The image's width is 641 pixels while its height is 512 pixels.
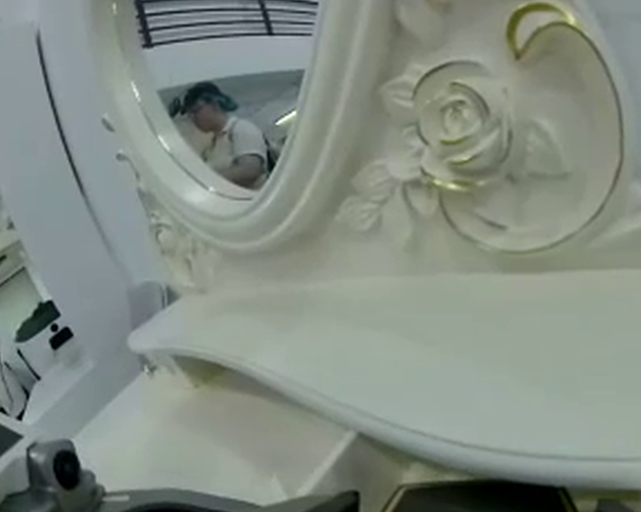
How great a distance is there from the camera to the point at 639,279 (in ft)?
0.410

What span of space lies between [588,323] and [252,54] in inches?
179.66

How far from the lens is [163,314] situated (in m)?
0.623

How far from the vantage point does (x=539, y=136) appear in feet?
0.492

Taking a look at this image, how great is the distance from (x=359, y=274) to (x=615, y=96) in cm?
23.1

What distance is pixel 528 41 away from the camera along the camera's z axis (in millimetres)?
136

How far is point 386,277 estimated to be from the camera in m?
0.278

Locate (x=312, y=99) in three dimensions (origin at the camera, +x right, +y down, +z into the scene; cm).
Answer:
(-1.0, -10.5, 23.8)

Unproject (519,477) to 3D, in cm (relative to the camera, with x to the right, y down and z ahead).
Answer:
(5.7, 7.0, 7.7)

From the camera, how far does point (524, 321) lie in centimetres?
14.3

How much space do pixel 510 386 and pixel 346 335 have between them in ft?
0.406

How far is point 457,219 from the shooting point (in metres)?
0.203

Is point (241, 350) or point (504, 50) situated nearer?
point (504, 50)

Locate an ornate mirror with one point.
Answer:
(219, 5)

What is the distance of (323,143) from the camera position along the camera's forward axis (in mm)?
249

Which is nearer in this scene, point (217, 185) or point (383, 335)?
point (383, 335)

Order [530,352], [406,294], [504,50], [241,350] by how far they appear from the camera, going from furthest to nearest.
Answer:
[241,350] → [406,294] → [504,50] → [530,352]

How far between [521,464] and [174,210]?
49.9 centimetres
